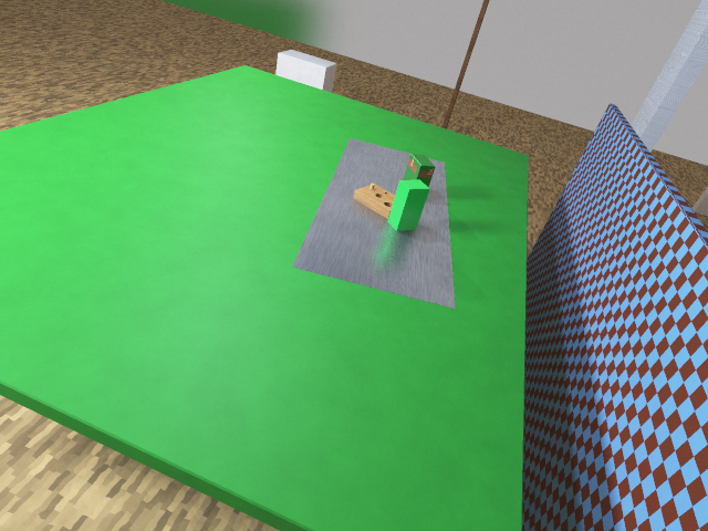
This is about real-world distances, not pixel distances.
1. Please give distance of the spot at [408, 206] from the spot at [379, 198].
10.8 centimeters
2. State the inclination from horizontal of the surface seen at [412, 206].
90°
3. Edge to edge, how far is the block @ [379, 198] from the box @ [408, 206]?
1.1 centimeters
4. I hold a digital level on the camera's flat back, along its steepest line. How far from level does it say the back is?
55°
